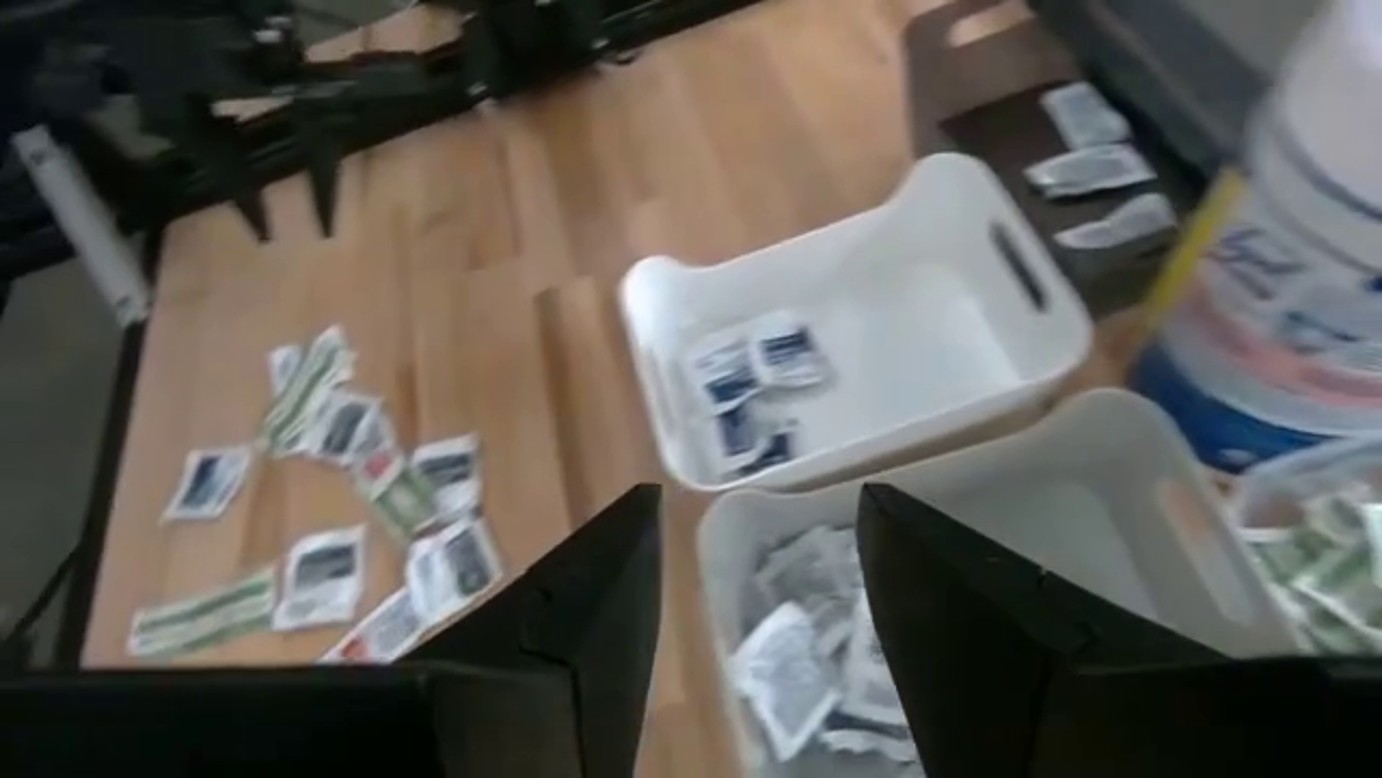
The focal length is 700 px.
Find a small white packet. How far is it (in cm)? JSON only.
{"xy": [324, 573], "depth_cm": 41.0}
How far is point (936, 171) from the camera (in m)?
0.363
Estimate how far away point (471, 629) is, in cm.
6.2
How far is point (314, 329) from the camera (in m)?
0.507
